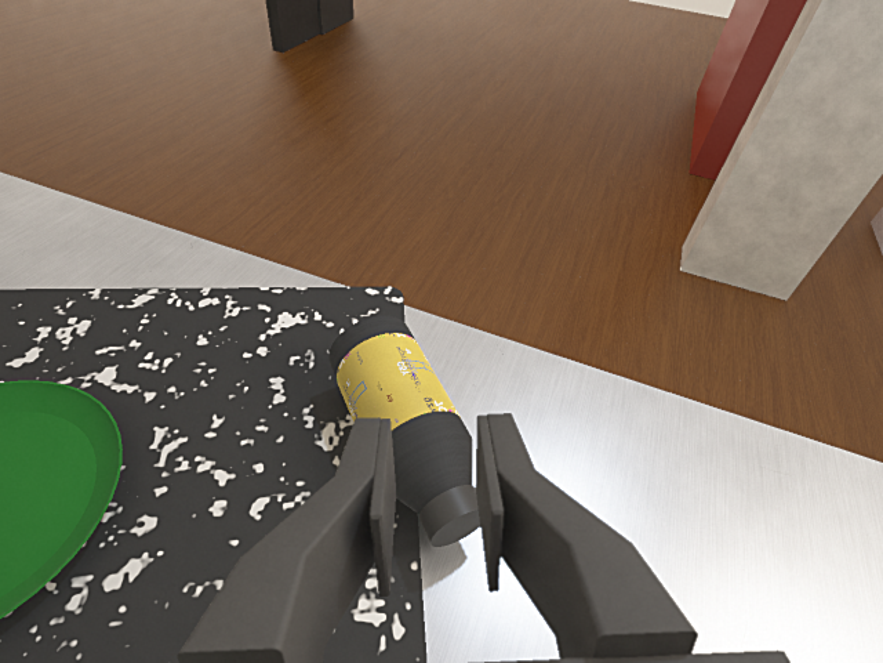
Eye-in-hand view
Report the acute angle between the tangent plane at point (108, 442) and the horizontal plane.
32 deg
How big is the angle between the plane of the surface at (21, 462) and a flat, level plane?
0 deg
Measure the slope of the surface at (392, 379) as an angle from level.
9 deg
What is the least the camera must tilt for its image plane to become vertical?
46 deg
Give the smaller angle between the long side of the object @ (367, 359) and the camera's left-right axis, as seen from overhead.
65 deg
